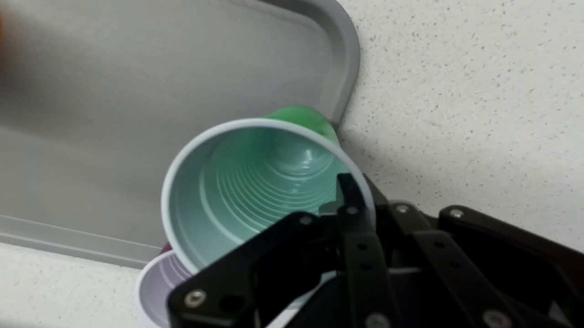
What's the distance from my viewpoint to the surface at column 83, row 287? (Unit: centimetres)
38.8 cm
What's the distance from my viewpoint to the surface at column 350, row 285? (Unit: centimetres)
8.1 cm
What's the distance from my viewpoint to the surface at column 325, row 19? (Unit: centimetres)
27.8 cm
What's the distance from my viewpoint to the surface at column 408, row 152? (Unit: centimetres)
32.7 cm
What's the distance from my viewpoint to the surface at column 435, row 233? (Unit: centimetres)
10.4 cm
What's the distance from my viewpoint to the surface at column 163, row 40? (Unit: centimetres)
28.1 cm
